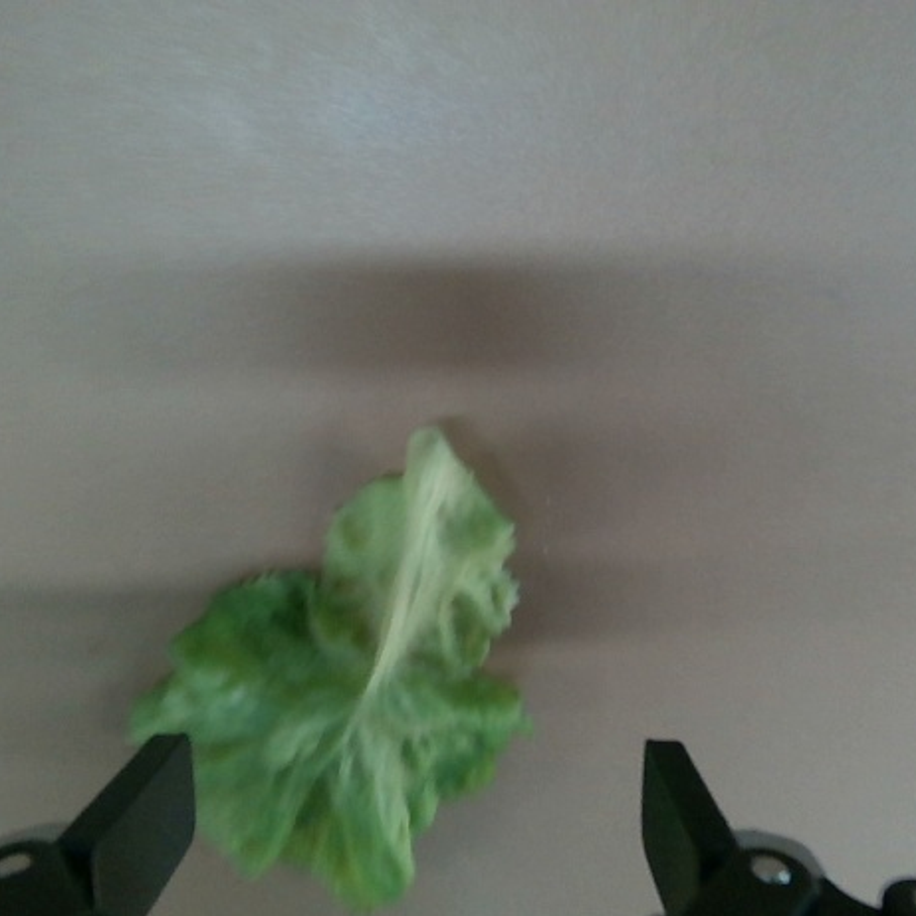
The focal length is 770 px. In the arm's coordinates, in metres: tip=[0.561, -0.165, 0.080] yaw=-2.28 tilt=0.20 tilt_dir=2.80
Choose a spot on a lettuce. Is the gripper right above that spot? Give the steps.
Lettuce: pixel (355, 724)
Spot straight below the gripper: (418, 610)
Gap right in the image ~ -0.021 m
Gap up in the image ~ -0.040 m
Image right, in the arm's axes = (cos(yaw), sin(yaw)) = (cos(-2.28), sin(-2.28)) = (-0.651, -0.759)
Image up, in the arm's axes = (-sin(yaw), cos(yaw)) = (0.759, -0.651)
Move = gap right * image right + gap up * image up = -0.021 * (-0.651, -0.759) + (-0.040) * (0.759, -0.651) = (-0.017, 0.042) m
New position = tip + move = (0.561, -0.165) + (-0.017, 0.042) = (0.544, -0.123) m
Length of the move = sqrt((-0.017)**2 + 0.042**2) = 0.045 m
Lined up (within 0.02 m)? 0.045 >= 0.02, so no
